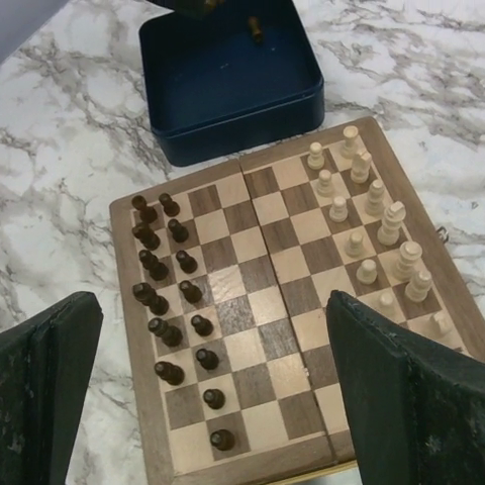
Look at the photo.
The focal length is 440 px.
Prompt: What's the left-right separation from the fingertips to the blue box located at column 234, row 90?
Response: Best guess: 1.6 centimeters right.

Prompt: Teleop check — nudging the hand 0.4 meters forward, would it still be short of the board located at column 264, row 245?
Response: no

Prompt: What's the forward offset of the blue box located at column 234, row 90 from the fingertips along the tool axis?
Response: Still 39.8 centimeters.

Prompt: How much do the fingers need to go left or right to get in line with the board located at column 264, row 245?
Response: Just about 4.0 centimeters right.

